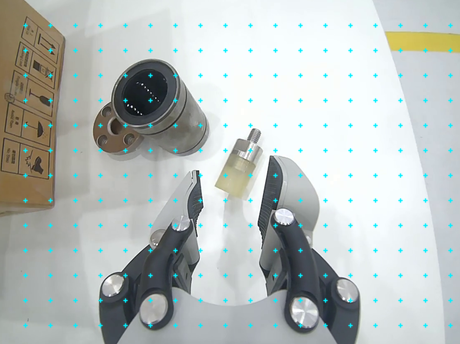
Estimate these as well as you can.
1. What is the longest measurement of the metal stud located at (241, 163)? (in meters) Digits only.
0.060
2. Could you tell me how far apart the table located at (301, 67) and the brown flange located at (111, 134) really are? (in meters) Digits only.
0.197
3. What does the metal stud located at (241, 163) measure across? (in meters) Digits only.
0.024
